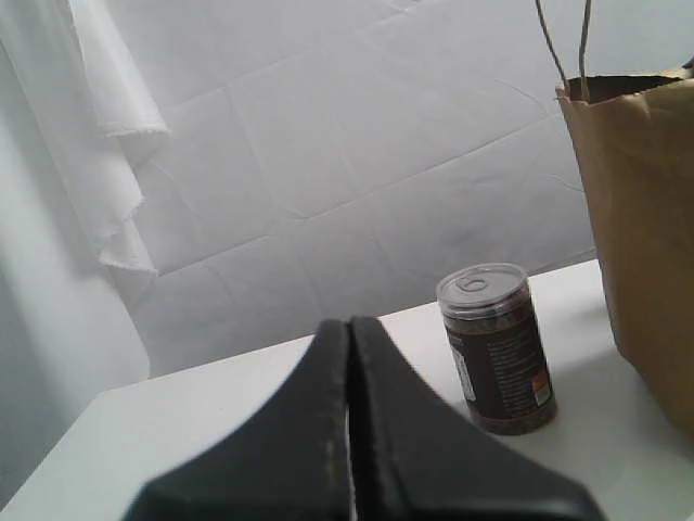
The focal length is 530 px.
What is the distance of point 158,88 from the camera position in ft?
2.485

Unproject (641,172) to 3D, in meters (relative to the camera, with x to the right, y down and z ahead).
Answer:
(0.159, -0.035, 0.289)

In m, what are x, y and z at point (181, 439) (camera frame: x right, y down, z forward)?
(-0.173, 0.214, 0.569)

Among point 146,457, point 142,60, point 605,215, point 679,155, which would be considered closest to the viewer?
point 679,155

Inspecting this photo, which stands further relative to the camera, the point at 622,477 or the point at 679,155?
the point at 622,477

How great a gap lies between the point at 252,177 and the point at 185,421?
0.372m

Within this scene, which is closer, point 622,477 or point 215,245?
point 622,477

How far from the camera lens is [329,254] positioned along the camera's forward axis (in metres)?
0.872

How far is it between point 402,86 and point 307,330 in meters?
0.432

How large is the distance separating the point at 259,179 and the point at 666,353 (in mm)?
607

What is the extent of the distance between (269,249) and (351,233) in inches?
5.36

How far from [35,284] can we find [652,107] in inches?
29.71

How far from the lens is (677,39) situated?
0.786 meters

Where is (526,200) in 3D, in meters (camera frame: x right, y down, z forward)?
(0.290, -0.058, 0.857)

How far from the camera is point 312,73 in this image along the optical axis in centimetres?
76.7

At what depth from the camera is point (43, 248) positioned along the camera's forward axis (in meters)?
0.750

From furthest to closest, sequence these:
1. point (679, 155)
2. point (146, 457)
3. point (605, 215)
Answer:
1. point (146, 457)
2. point (605, 215)
3. point (679, 155)

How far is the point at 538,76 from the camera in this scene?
787 mm

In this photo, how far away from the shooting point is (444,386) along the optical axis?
0.506 metres

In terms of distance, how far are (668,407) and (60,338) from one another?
741mm

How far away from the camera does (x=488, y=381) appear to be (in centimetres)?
40.8

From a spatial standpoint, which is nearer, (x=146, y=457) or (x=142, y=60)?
(x=146, y=457)

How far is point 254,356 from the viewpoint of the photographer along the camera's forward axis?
0.686m
